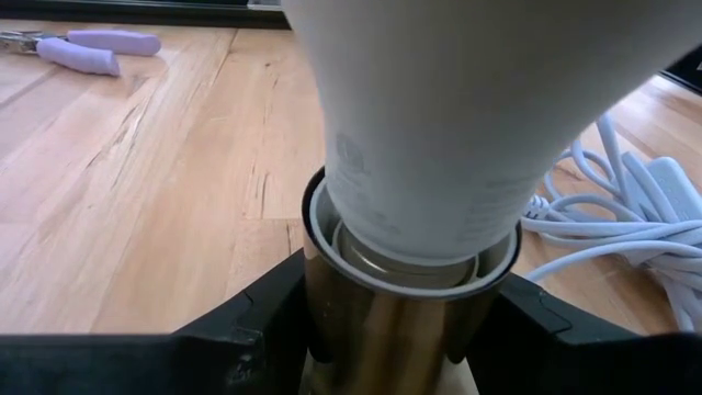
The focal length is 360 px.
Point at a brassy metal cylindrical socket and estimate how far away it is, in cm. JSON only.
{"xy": [398, 312], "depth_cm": 6.5}
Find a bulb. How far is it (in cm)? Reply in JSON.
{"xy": [466, 83], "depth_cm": 4.1}
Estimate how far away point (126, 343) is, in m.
0.035
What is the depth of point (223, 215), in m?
0.173
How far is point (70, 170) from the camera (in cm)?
19.0
